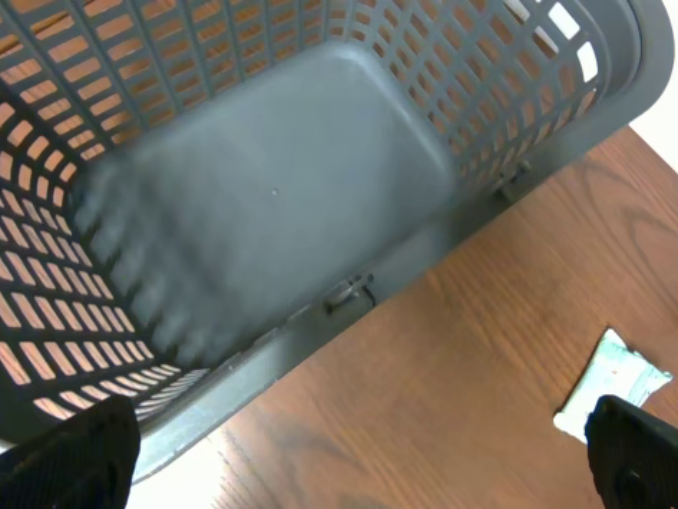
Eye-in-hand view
Relative to the gripper, the grey basket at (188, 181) is on the left.
The photo places the grey basket at a depth of 48.7 cm.
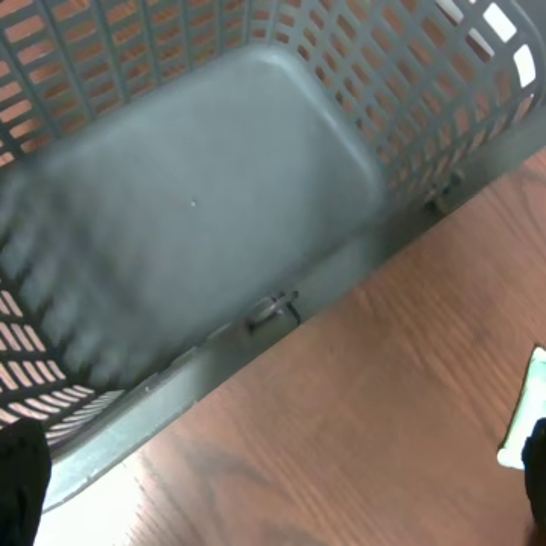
Relative to the gripper, the grey basket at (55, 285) is on the left.
The photo places the grey basket at a depth of 46.1 cm.
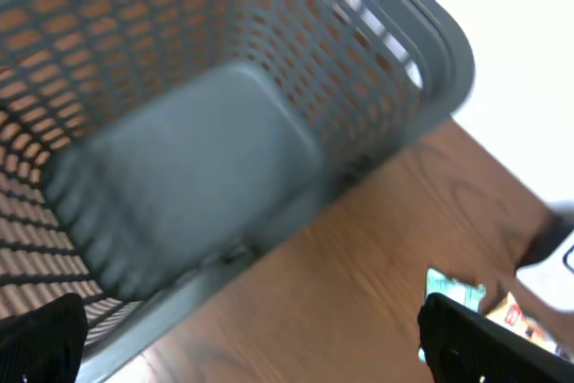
Relative to the gripper, the grey plastic lattice basket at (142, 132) is on the left.
The photo places the grey plastic lattice basket at a depth of 48.9 cm.
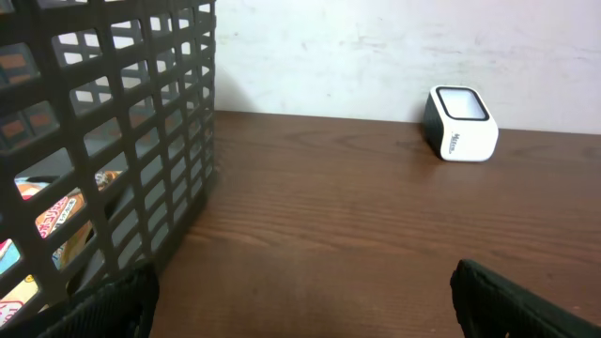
Relative to the gripper, the grey plastic lattice basket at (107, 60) is on the left.
The photo places the grey plastic lattice basket at a depth of 15.4 cm.
